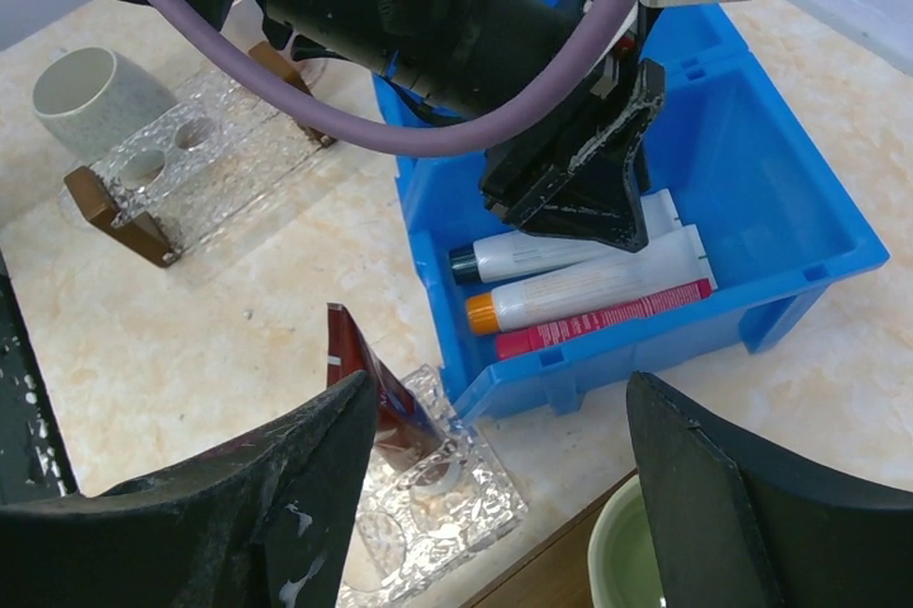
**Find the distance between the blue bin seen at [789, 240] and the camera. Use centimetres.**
32.4

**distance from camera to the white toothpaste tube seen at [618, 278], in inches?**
14.6

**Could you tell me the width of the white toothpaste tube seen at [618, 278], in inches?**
1.3

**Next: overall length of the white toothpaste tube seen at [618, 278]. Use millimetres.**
169

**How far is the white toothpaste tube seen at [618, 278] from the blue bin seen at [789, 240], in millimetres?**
107

